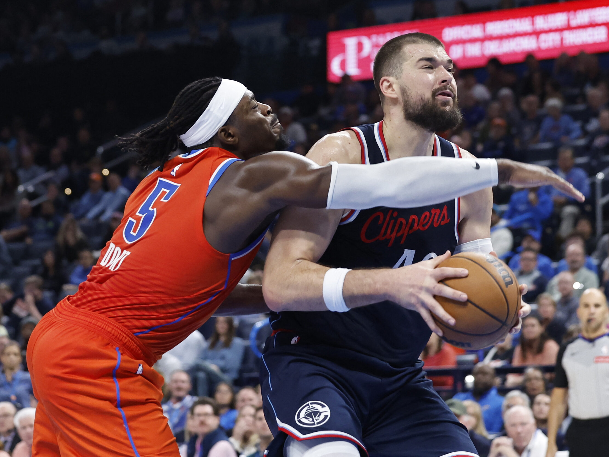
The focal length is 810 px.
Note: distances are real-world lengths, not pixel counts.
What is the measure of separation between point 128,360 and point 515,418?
434 centimetres

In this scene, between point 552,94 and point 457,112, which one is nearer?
point 457,112

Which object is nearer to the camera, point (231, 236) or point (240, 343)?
point (231, 236)

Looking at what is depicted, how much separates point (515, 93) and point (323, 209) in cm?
1082

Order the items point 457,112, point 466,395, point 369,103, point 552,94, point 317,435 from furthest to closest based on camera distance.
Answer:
point 369,103 > point 552,94 > point 466,395 > point 457,112 > point 317,435

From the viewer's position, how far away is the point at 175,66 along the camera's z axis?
1710 cm

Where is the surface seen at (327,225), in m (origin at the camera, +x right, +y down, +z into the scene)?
(0.09, -0.01, 3.24)

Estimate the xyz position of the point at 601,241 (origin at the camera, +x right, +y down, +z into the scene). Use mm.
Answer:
(3527, 153, 9566)

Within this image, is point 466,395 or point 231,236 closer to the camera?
point 231,236

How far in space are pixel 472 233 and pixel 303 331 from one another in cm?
90

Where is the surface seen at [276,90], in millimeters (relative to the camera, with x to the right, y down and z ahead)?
(-577, -2840, 16762)

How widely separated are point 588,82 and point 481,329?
10959 millimetres

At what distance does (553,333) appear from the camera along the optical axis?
8138mm

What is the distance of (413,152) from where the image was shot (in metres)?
3.61

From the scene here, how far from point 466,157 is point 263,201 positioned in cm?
111

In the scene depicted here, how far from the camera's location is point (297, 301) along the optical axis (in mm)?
3040

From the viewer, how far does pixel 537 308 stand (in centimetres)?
850

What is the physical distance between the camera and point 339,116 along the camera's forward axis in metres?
14.7

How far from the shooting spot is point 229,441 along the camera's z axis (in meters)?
7.06

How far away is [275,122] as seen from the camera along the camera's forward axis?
3.57 meters

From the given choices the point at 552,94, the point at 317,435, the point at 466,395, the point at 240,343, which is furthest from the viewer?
the point at 552,94

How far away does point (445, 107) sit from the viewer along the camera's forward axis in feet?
11.6

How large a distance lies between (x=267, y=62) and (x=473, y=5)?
430 cm
